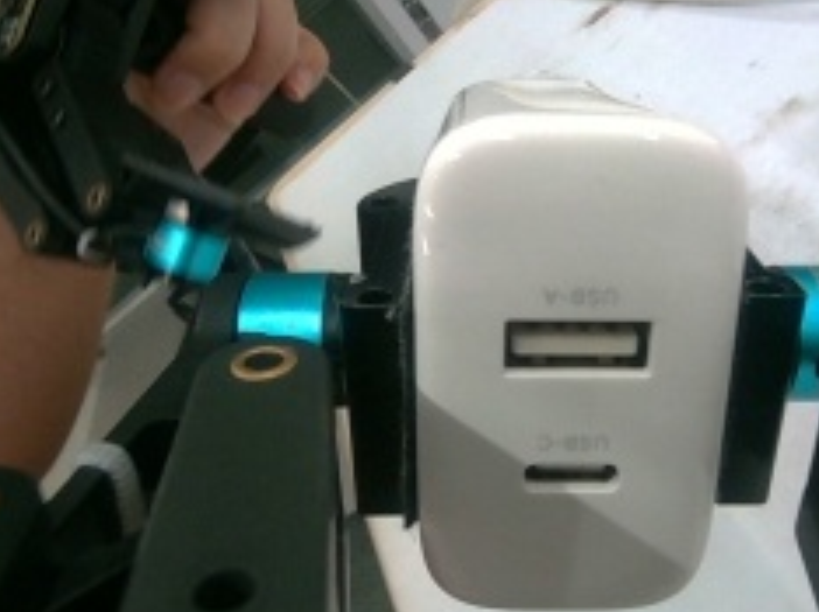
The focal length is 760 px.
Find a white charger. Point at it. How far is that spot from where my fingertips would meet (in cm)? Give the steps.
Where the fingertips would meet: pixel (538, 323), depth ≈ 11.2 cm
White charger: pixel (579, 215), depth ≈ 7.6 cm
Ahead = object depth - fingertip depth = 7.6 - 11.2 = -3.6 cm
Right of the fingertips ≈ 0.1 cm
Down from the fingertips ≈ -1.3 cm
Straight-line distance = √(ahead² + right² + down²) = √((-3.6)² + 0.1² + (-1.3)²) = 3.8 cm
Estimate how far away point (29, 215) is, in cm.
18.1
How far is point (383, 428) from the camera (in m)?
0.090
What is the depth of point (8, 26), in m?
0.186
